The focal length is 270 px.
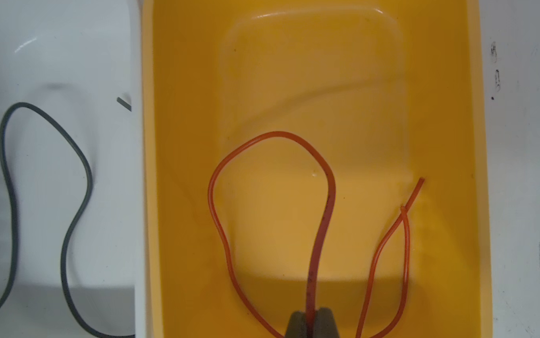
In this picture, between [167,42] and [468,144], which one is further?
[167,42]

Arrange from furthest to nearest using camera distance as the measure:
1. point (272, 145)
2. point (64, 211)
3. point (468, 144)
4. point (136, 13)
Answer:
1. point (64, 211)
2. point (272, 145)
3. point (136, 13)
4. point (468, 144)

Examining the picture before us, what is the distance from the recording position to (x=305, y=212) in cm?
18.2

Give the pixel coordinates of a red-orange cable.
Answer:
(278, 133)

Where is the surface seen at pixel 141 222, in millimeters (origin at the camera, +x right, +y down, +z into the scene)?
(-62, 25, 137)

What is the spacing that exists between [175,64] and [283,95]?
0.233 feet

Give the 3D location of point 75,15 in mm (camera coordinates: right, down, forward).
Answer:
(-135, -101, 208)

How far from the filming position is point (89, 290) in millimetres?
207

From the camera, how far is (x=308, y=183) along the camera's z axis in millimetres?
183

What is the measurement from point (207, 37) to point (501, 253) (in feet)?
0.79

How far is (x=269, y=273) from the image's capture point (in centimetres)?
18.6

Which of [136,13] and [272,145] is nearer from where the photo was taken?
[136,13]

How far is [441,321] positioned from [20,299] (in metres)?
0.29

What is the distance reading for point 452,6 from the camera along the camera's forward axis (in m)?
0.12

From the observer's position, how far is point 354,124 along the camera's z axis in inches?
7.04

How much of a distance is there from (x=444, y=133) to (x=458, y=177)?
1.03 inches

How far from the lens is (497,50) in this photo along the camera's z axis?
0.574ft

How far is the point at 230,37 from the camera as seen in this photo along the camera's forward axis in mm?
198
